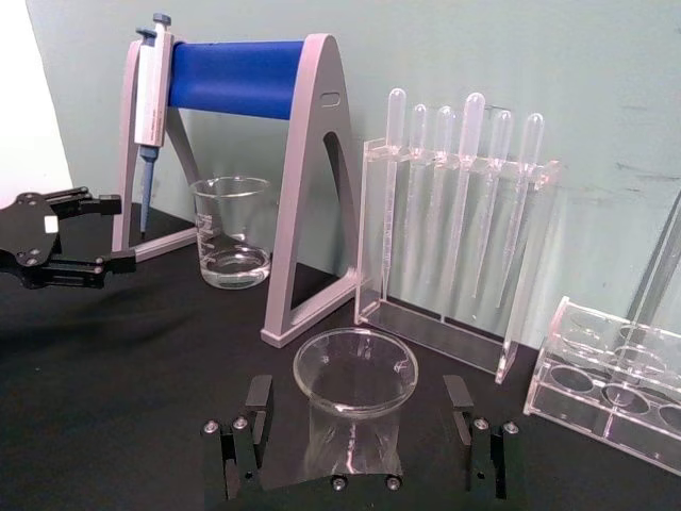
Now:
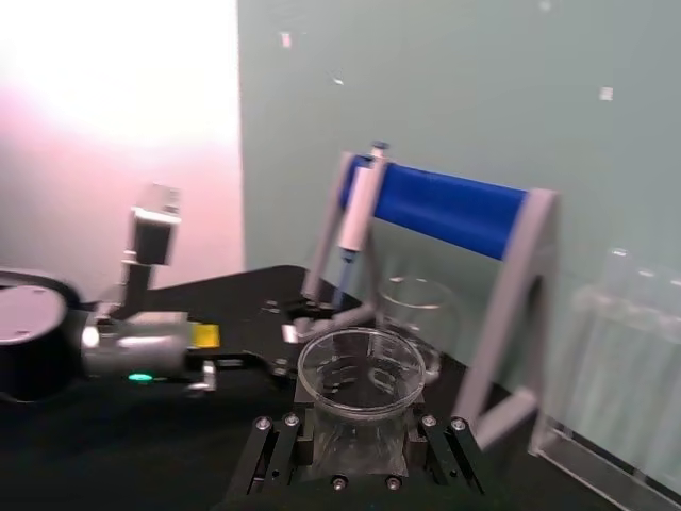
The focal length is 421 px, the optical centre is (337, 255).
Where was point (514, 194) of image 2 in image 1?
[295, 45]
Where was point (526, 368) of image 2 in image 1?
[349, 248]
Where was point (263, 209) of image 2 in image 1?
[83, 144]
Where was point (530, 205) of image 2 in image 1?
[308, 53]
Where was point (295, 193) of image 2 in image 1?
[112, 116]
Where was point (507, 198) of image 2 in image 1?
[289, 51]
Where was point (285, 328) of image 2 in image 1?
[47, 220]
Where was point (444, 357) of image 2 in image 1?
hidden
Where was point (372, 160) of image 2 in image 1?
[154, 36]
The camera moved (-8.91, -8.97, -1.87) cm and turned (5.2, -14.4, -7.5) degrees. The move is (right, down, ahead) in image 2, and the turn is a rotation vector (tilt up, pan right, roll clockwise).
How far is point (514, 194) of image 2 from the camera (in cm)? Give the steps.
Match in image 1: (295, 45)
Lens distortion: small
Without the rotation = (295, 45) rotated by (-5.2, 14.4, 7.5) degrees = (426, 92)
Shift in y = 92 - 194 = -102 px
Pixels from centre = 92 - 255 = -163 px
Depth = (focal length * move down - pixels from centre * move ahead) / shift = (421 * (-8.97) - (-163) * (-1.87)) / (-102) = (-3776.37 - 304.81) / (-102) = -4081.18 / (-102) = 40.0 cm
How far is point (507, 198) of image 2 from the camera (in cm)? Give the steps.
Match in image 1: (289, 51)
Lens distortion: small
Without the rotation = (289, 51) rotated by (-5.2, 14.4, 7.5) degrees = (419, 97)
Shift in y = 97 - 198 = -101 px
Pixels from centre = 97 - 255 = -158 px
Depth = (focal length * move down - pixels from centre * move ahead) / shift = (421 * (-8.97) - (-158) * (-1.87)) / (-101) = (-3776.37 - 295.46) / (-101) = -4071.83 / (-101) = 40.3 cm
